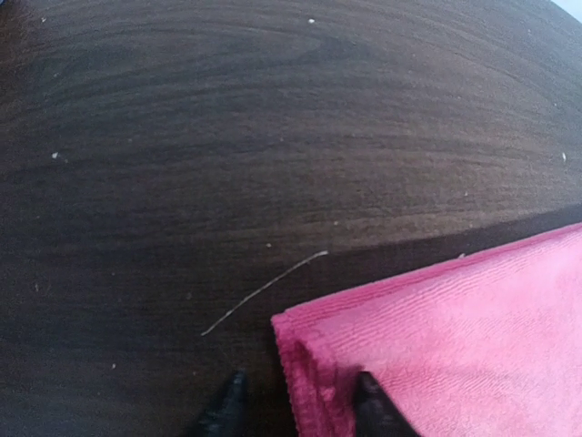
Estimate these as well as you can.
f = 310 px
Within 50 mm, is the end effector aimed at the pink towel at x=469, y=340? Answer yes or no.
No

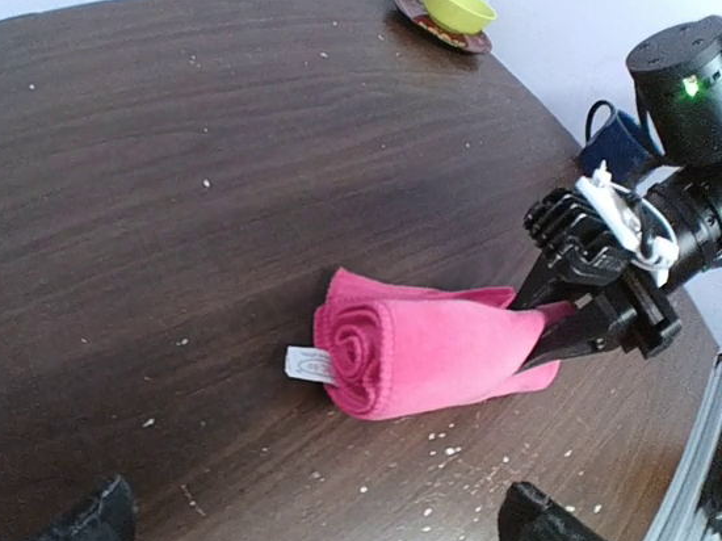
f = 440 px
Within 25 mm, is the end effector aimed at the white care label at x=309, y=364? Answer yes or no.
No

